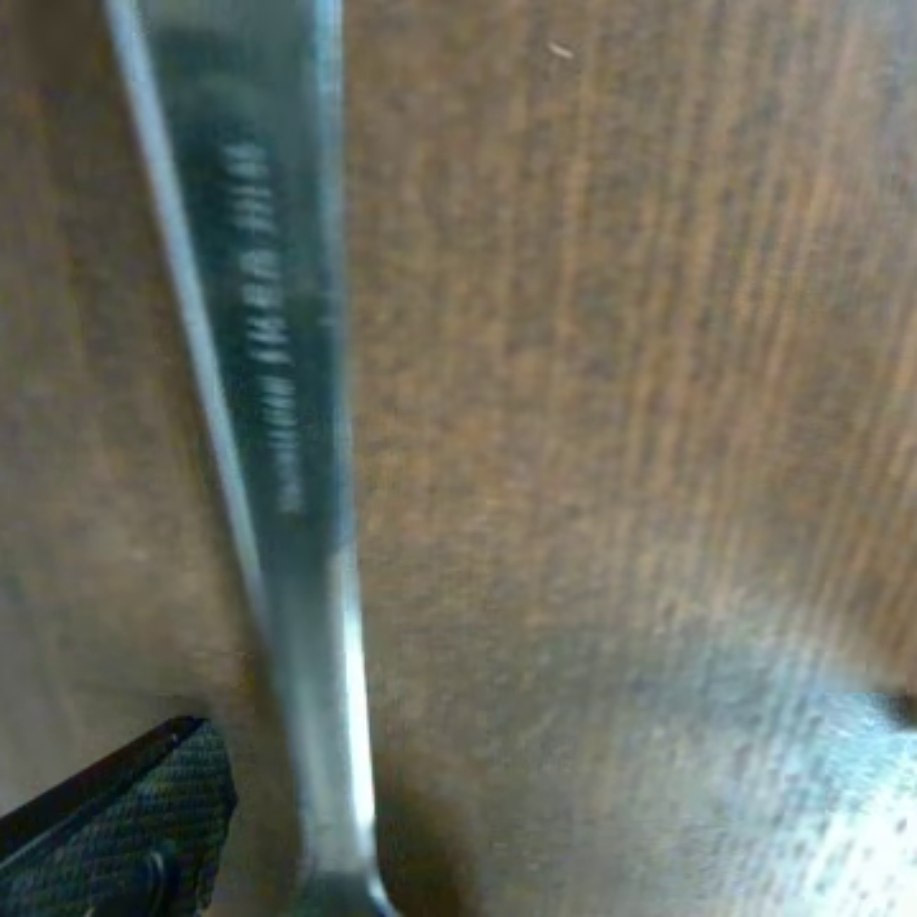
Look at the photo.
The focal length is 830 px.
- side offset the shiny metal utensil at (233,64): Left: 0.026 m.
